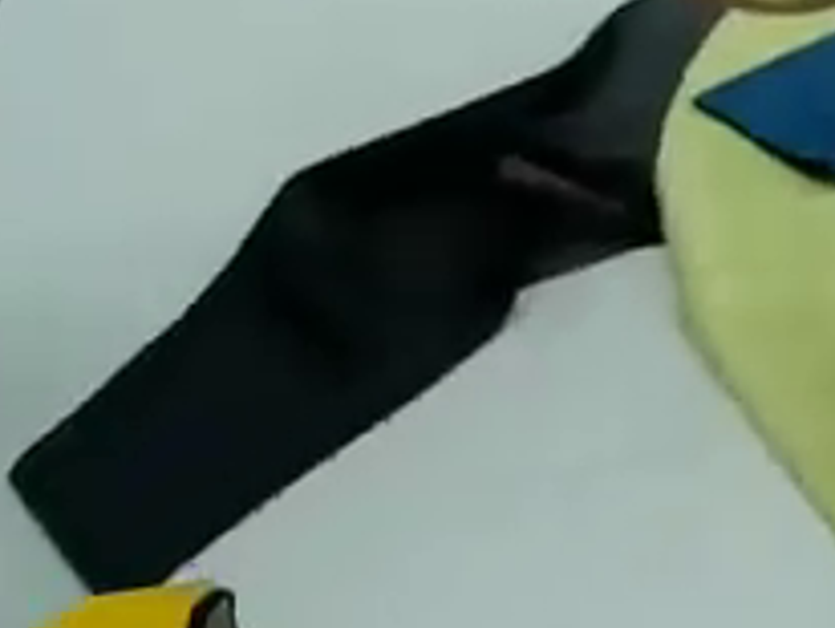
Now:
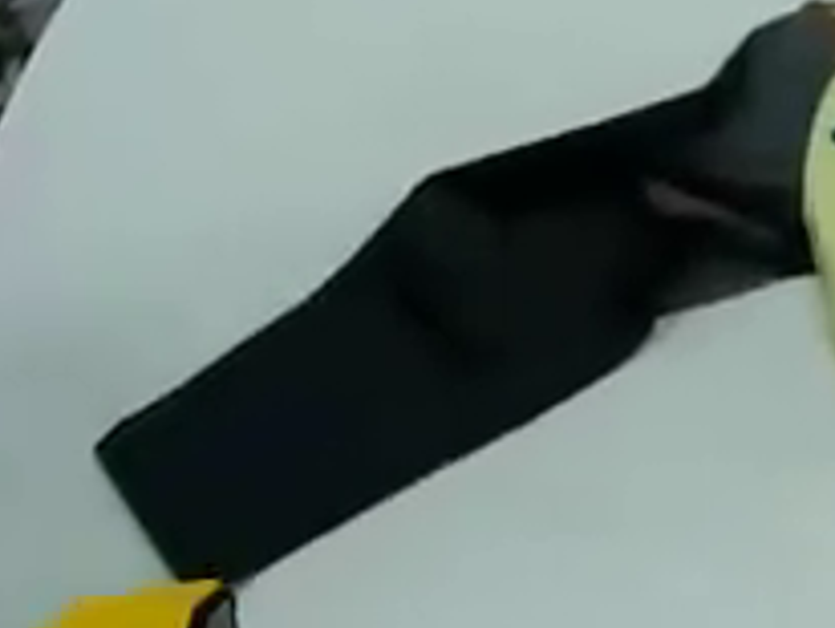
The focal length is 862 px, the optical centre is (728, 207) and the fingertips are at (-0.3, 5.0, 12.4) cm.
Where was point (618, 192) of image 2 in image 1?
[475, 175]
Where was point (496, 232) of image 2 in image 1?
[356, 225]
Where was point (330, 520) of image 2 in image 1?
[222, 526]
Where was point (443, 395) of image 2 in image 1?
[316, 391]
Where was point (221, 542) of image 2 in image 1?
[131, 557]
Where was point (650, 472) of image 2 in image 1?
[506, 453]
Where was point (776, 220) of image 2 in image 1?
[626, 193]
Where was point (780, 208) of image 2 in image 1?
[631, 180]
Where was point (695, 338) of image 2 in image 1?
[549, 317]
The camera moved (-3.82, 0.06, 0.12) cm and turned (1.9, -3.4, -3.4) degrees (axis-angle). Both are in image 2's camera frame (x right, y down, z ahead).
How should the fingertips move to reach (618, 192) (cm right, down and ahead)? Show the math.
Match in image 1: (475, 175)
Lens distortion: too large to triangulate
Depth ≈ 36.0 cm
Right of the camera = (x - centre x) × depth / focal length = (618 - 728) × 36.0 / 862 = -4.6 cm
Down from the camera = (y - centre y) × depth / focal length = (192 - 207) × 36.0 / 862 = -0.6 cm
From the fingertips = (right, down, depth) - fingertips = (-4.6, -0.6, 36.0) - (-0.3, 5.0, 12.4) = (-4.3, -5.6, 23.6) cm
Is that point where the fingertips would close? no
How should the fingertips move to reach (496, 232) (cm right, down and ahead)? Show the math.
Match in image 1: (356, 225)
Lens distortion: too large to triangulate
Depth ≈ 33.8 cm
Right of the camera ≈ -9.3 cm
Down from the camera ≈ 1.0 cm
From the fingertips = (right, down, depth) - fingertips = (-9.3, 1.0, 33.8) - (-0.3, 5.0, 12.4) = (-9.0, -4.0, 21.4) cm
Is that point where the fingertips would close? no
